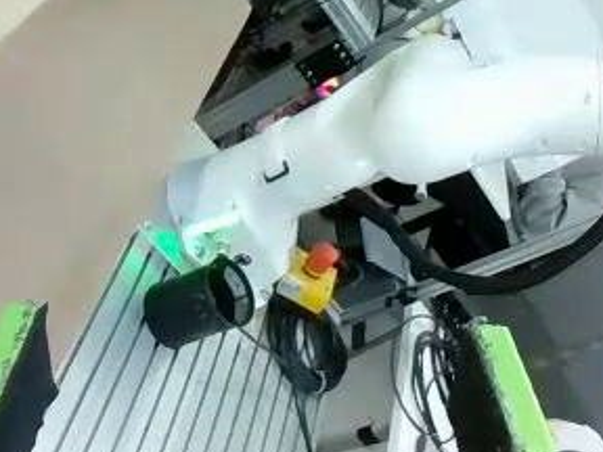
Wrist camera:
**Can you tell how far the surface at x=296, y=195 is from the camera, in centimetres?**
75.1 centimetres

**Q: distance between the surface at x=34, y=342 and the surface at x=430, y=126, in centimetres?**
53.2 centimetres

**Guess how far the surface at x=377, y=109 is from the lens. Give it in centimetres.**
66.5 centimetres

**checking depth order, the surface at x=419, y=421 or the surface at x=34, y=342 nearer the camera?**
the surface at x=34, y=342

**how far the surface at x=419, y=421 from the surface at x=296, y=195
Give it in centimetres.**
31.2 centimetres

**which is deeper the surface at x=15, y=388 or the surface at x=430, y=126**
the surface at x=430, y=126

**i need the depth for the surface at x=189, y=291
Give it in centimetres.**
67.7 centimetres

